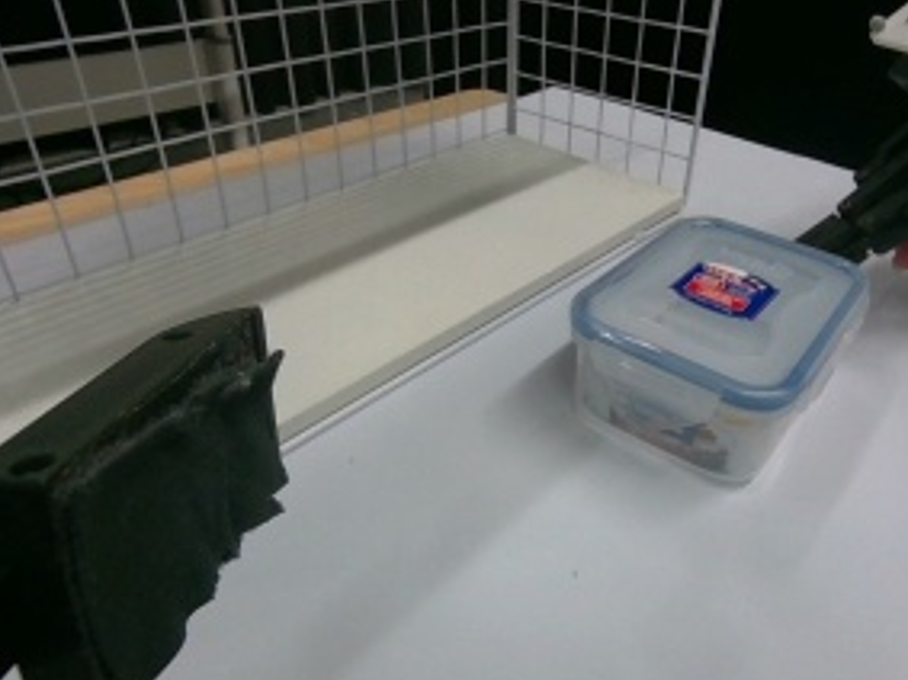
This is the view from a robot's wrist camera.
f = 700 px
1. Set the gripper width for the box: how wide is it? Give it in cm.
about 9.5cm
